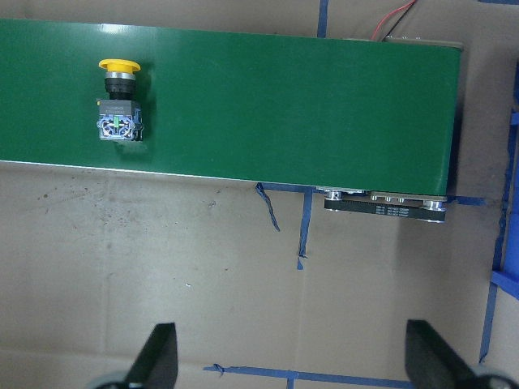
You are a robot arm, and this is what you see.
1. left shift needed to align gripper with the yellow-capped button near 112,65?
yes
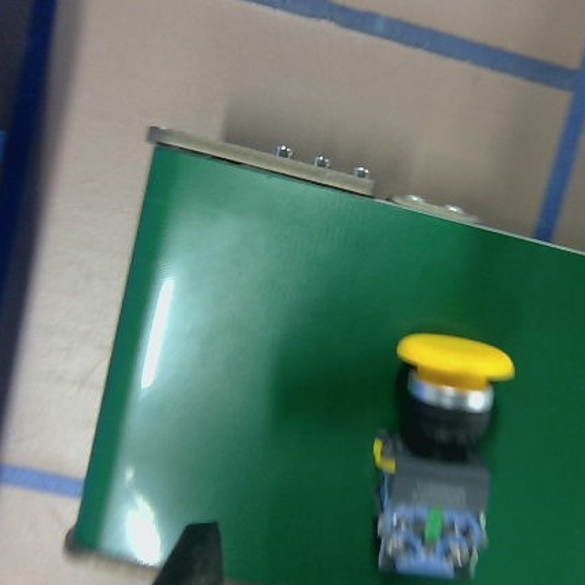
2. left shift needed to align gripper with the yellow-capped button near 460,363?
no
